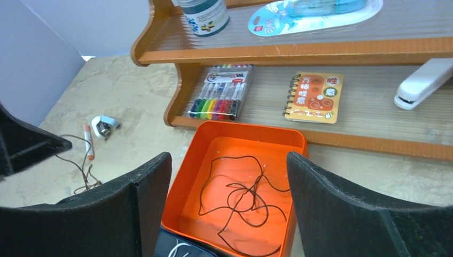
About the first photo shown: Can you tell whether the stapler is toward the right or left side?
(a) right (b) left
a
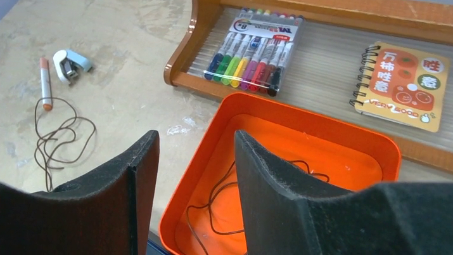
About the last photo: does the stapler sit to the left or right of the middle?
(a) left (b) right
a
